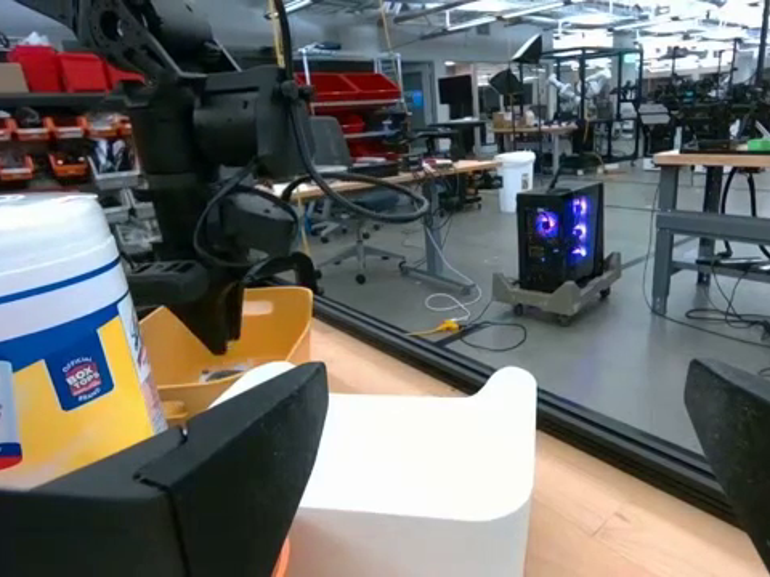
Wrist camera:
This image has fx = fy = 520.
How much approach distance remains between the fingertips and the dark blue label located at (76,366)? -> ~2.0 in
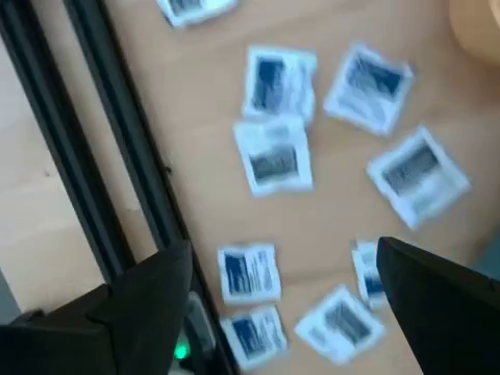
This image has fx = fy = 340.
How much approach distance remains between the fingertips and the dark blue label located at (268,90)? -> ~5.6 in
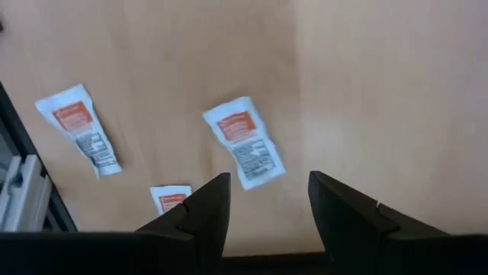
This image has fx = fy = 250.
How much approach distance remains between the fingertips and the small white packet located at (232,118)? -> ~2.1 in
